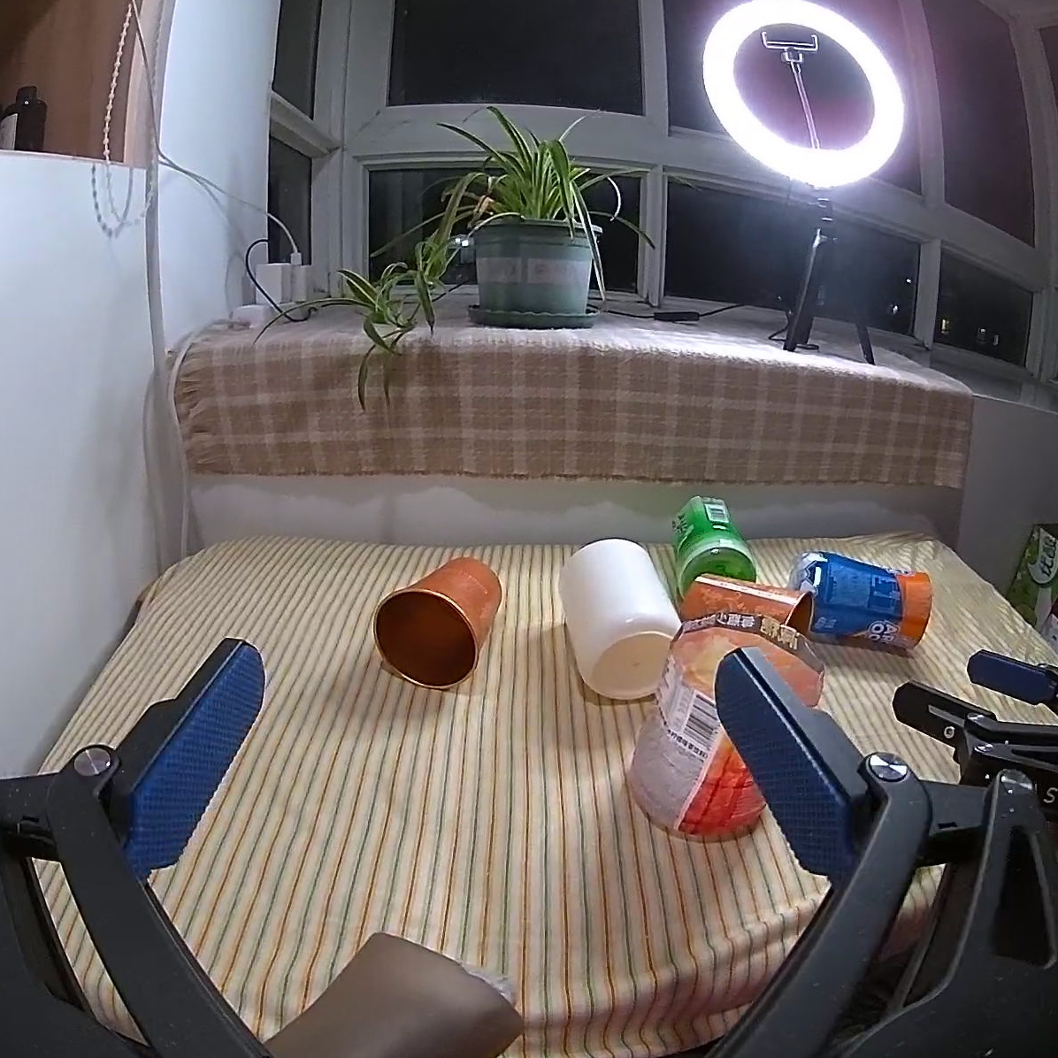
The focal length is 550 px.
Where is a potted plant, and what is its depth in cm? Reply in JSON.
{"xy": [528, 262], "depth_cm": 52.2}
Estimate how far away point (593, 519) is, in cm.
53.1
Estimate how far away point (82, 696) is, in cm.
34.0
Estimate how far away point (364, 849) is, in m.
0.221
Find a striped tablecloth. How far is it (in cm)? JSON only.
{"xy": [448, 828], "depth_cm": 23.7}
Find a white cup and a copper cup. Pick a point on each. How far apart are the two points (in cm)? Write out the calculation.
White cup: at (617, 616), depth ≈ 30.6 cm
Copper cup: at (435, 620), depth ≈ 37.6 cm
Gap across the image ≈ 11.3 cm
Depth gap = 37.6 - 30.6 = 7.0 cm
Distance = √(gap across the image² + depth gap²) = √(11.3² + 7.0²) = 13.3 cm
